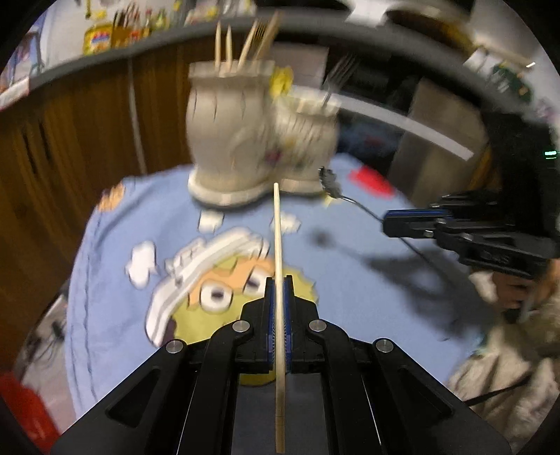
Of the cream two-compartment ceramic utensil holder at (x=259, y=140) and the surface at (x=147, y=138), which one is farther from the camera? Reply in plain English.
Given the surface at (x=147, y=138) and the cream two-compartment ceramic utensil holder at (x=259, y=140), the farther one from the lens is the surface at (x=147, y=138).
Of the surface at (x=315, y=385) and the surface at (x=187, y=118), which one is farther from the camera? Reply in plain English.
Given the surface at (x=187, y=118) and the surface at (x=315, y=385), the farther one from the lens is the surface at (x=187, y=118).
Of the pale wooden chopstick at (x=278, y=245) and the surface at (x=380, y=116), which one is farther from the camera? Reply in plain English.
Given the surface at (x=380, y=116) and the pale wooden chopstick at (x=278, y=245), the farther one from the lens is the surface at (x=380, y=116).
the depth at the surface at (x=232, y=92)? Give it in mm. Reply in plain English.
From the viewpoint of this photo, the surface at (x=232, y=92) is 151mm away.
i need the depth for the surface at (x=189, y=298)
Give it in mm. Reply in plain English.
The distance from the camera to the surface at (x=189, y=298) is 155mm.
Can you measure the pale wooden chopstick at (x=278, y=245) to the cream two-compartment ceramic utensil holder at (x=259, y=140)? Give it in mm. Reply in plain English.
The cream two-compartment ceramic utensil holder at (x=259, y=140) lies at a distance from the pale wooden chopstick at (x=278, y=245) of about 105mm.
